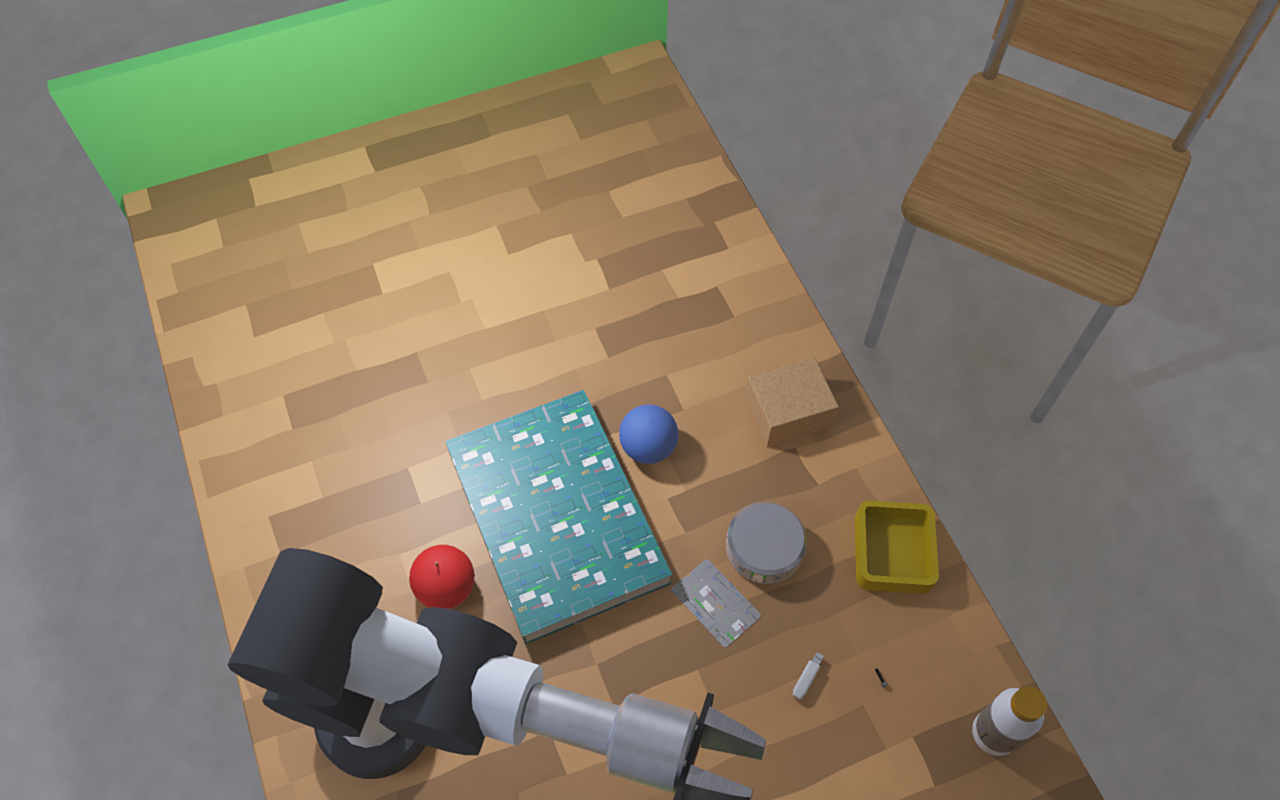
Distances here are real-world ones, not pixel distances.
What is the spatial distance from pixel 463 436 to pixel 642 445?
0.20 meters

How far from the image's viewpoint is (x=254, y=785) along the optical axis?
2.01m

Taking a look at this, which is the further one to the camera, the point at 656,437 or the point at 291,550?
the point at 656,437

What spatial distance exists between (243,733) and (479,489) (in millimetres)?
1096

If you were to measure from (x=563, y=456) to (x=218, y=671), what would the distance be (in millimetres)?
1180

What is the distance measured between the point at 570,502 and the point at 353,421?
28.3 centimetres

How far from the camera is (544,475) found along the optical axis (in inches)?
49.28

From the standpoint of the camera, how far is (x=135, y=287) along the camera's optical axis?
2.53m

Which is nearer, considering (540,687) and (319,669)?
(319,669)

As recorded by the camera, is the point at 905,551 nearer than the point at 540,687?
No

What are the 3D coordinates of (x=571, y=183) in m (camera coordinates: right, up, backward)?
(-0.090, 0.285, -1.494)

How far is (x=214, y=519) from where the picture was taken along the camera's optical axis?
1.25m

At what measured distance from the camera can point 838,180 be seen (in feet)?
8.85

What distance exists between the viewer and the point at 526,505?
4.048ft

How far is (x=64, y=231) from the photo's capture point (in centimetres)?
260.9

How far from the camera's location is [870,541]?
124.3cm

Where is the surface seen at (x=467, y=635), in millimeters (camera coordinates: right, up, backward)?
(-139, -190, -917)

